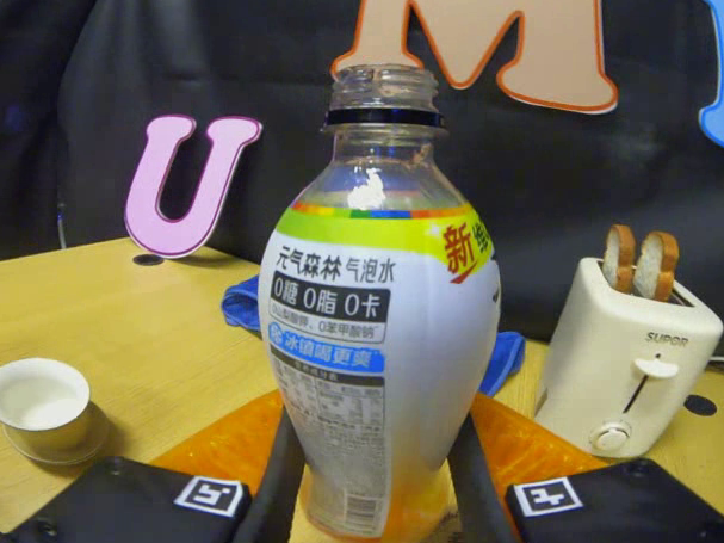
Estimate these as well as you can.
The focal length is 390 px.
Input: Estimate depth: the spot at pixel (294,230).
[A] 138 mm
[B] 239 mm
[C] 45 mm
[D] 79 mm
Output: D
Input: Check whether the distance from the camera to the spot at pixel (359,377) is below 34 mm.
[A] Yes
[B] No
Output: B
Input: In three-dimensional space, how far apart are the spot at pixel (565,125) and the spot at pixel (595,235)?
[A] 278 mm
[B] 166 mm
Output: B
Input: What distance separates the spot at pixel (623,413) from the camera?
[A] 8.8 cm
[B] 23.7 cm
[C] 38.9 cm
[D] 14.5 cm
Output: B
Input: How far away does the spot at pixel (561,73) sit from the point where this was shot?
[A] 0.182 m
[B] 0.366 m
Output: B
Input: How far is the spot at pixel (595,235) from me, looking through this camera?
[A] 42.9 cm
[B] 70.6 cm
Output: A
